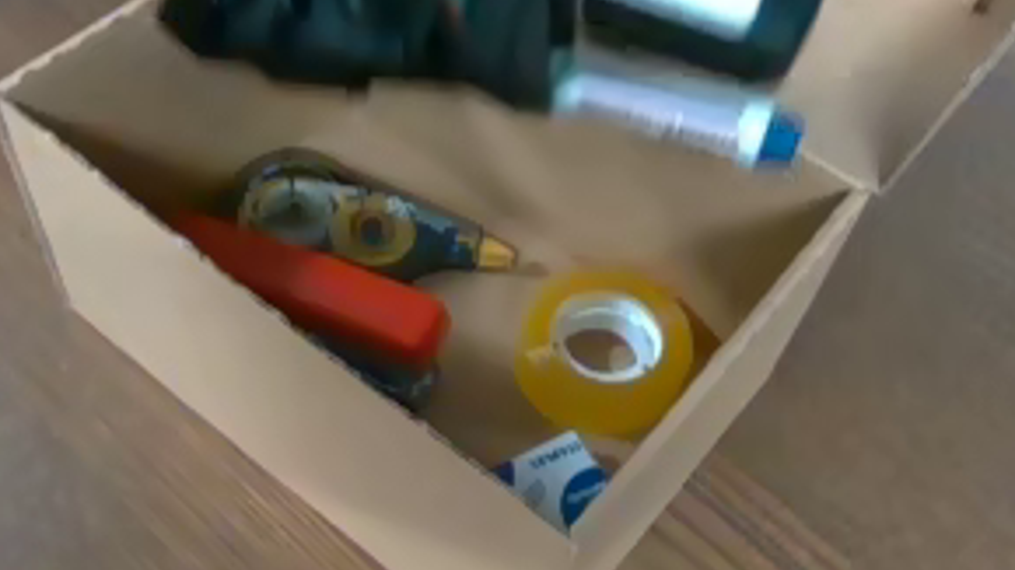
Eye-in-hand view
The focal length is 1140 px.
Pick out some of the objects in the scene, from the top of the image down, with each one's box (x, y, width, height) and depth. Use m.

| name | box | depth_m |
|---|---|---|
| red marker | [172, 213, 276, 158] | 0.338 |
| yellow tape roll | [514, 269, 179, 168] | 0.379 |

